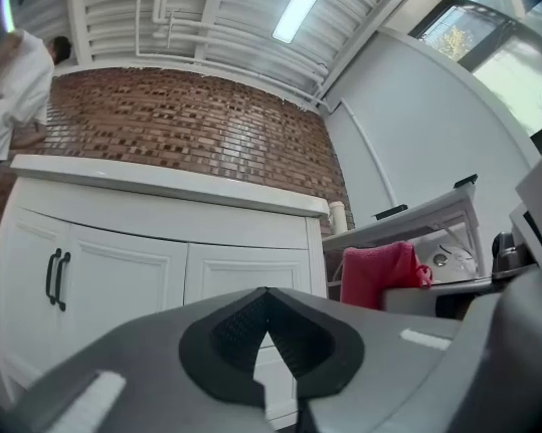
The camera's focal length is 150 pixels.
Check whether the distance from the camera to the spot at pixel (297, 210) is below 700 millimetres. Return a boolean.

True

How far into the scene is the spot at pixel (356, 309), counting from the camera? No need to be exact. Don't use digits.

Sixty-nine millimetres.

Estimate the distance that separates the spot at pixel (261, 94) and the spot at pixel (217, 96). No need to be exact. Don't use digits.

Five hundred sixty-one millimetres.

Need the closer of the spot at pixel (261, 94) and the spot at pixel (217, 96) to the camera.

The spot at pixel (217, 96).

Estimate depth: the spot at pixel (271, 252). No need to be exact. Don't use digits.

Three hundred fifty-one millimetres.

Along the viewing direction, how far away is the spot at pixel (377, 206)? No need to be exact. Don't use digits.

One thousand one hundred twenty-four millimetres.

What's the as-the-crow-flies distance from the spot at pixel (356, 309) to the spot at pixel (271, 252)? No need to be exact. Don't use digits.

Two hundred eighty-nine millimetres.

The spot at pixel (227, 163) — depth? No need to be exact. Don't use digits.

Nine hundred fifty-seven millimetres.

